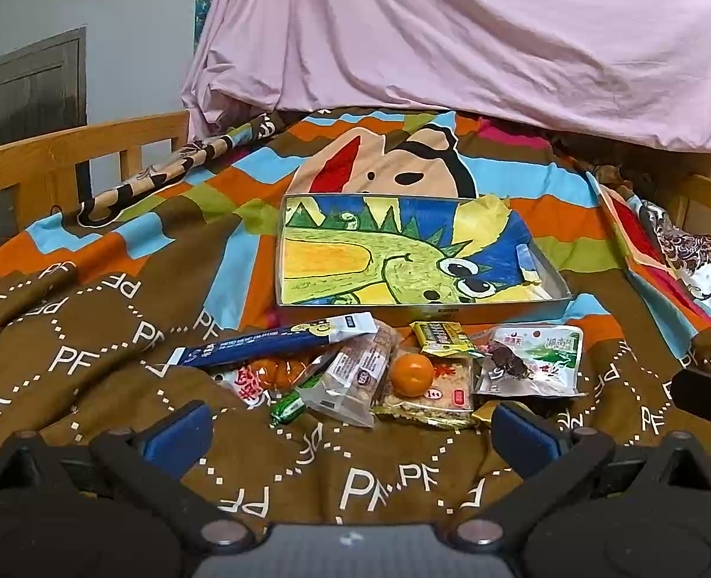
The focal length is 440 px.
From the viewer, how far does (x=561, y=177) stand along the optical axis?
27.90 inches

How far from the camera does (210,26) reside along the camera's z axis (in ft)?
2.934

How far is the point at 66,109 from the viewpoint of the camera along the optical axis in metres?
1.279

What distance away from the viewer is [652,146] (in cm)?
68.7

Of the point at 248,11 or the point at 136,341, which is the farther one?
the point at 248,11

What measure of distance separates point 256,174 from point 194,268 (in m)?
0.305

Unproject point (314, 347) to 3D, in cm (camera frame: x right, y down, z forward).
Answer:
(-3.3, 4.7, 35.0)

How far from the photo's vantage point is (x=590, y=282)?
0.552m

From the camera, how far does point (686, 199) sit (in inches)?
28.63

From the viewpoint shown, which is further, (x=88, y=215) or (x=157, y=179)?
(x=157, y=179)

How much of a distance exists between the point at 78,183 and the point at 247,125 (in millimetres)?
378

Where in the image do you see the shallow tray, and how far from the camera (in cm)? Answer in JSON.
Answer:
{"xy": [426, 311], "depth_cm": 46.6}

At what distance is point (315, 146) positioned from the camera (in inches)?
30.20

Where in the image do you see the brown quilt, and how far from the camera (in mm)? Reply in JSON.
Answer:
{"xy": [26, 362], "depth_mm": 252}

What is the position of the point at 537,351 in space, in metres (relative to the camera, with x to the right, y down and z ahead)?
(0.183, 0.062, 0.412)

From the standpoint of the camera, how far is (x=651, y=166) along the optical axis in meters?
0.845

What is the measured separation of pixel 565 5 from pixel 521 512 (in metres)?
0.957

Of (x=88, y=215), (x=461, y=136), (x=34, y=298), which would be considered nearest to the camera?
(x=34, y=298)

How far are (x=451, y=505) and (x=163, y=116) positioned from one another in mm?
855
